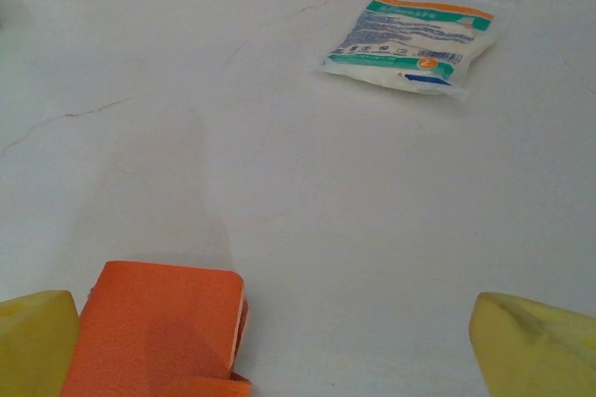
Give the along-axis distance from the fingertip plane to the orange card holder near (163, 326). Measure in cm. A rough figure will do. approximately 4 cm
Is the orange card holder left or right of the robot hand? left
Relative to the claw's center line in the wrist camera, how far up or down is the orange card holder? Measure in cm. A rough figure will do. down by 5 cm
